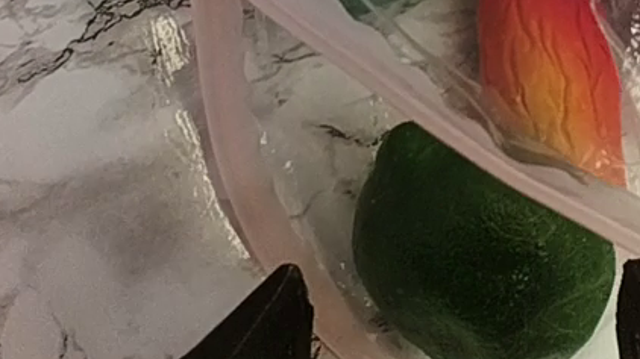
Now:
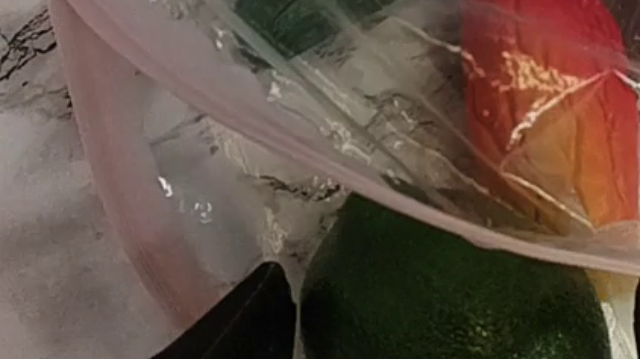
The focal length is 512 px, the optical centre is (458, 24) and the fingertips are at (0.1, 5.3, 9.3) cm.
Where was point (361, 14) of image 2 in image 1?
out of view
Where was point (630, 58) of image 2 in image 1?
[610, 36]
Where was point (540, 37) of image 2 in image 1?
[537, 16]
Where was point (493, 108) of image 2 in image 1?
[501, 73]
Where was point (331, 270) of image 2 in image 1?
[384, 193]
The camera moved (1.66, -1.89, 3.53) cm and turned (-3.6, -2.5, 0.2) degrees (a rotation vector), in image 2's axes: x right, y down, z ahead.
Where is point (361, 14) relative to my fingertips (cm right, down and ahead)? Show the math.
Match in image 1: out of view, so can't triangulate
Estimated depth ≈ 13.6 cm
Right of the camera = (x - centre x) * depth / focal length = (361 - 458) * 13.6 / 512 = -2.6 cm
Down from the camera = (y - centre y) * depth / focal length = (14 - 24) * 13.6 / 512 = -0.3 cm
Offset = (right, down, depth) - fingertips = (-2.6, -0.3, 13.6) - (0.1, 5.3, 9.3) = (-2.7, -5.6, 4.3) cm
Between the fingers? no
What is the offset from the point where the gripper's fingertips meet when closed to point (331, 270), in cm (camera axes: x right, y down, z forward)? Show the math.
Match in image 1: (384, 193)
Lens distortion: too large to triangulate
Estimated depth ≈ 9.6 cm
Right of the camera ≈ -2.7 cm
Down from the camera ≈ 5.1 cm
Offset = (right, down, depth) - fingertips = (-2.7, 5.1, 9.6) - (0.1, 5.3, 9.3) = (-2.8, -0.2, 0.3) cm
Between the fingers? maybe
